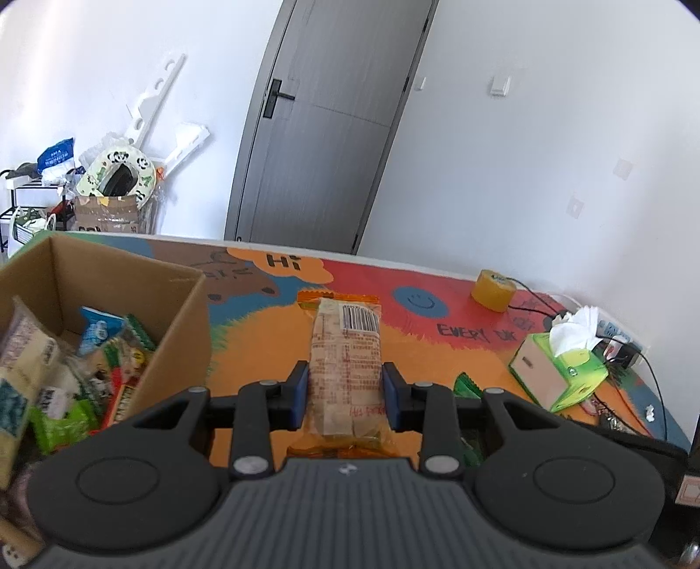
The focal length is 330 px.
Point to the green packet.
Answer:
(466,385)

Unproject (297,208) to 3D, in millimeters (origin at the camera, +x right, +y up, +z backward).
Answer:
(-296, 509, -1894)

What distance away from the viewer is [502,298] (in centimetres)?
54.4

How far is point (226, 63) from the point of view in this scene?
1306 mm

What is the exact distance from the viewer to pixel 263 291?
0.400 m

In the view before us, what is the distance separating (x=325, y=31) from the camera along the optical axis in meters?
1.353

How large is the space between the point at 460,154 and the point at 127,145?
147.8 centimetres

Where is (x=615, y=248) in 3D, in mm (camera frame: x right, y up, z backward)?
(692, 115, -623)

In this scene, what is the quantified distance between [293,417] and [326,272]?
0.403 metres

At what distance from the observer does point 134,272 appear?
0.651 ft

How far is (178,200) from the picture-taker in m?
1.626

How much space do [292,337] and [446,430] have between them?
0.277 m

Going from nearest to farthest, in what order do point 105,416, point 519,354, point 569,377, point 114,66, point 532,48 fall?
point 105,416 → point 569,377 → point 519,354 → point 532,48 → point 114,66

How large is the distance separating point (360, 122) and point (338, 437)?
1.910 meters

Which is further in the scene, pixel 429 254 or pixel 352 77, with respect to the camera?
pixel 352 77

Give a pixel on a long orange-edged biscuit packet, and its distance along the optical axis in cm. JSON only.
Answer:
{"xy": [345, 355], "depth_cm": 14.5}

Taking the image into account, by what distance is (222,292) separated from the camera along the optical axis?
37.1 centimetres

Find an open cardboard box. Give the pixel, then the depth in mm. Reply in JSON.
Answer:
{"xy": [174, 324], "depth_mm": 157}

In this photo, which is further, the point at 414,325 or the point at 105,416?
the point at 414,325

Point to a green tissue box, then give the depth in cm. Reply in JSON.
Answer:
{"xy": [559, 372], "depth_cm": 31.6}

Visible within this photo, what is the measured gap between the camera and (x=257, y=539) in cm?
3.9
